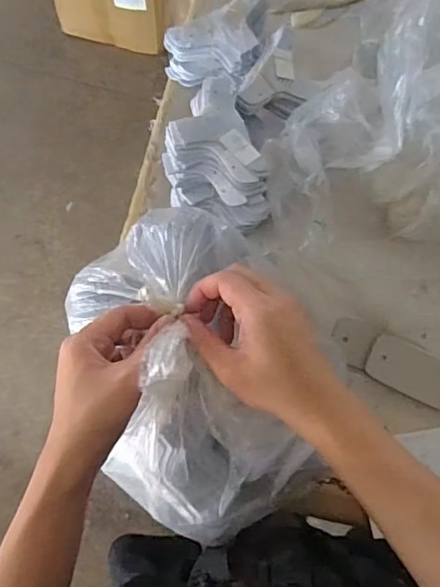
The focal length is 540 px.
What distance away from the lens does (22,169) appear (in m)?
1.697

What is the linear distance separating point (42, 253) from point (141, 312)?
126.9 cm

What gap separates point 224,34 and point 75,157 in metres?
1.130

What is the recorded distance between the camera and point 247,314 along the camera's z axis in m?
0.399

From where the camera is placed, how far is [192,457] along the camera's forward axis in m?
0.494

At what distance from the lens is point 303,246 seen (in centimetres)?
59.5

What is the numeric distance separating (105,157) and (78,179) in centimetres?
11.2

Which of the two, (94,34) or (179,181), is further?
(94,34)

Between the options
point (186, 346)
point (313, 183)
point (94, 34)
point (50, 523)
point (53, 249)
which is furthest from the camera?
point (94, 34)

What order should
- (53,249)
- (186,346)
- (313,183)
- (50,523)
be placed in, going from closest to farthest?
(50,523), (186,346), (313,183), (53,249)

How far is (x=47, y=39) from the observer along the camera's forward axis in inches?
76.89

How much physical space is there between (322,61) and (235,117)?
0.293 metres

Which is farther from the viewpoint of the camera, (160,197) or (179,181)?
(160,197)

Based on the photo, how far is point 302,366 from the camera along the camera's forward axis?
0.387 metres

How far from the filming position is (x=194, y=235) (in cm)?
46.5

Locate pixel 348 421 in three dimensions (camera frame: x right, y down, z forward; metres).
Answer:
(0.091, 0.090, 0.385)

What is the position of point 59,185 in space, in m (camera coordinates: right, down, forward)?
(-0.492, -0.329, 1.624)

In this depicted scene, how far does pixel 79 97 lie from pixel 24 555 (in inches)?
68.53

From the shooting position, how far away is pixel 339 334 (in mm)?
633

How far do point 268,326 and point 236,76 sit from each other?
1.412 ft

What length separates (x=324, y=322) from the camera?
627 millimetres

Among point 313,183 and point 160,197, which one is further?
point 160,197

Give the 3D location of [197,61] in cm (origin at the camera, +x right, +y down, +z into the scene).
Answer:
(-3.0, -30.7, 69.6)
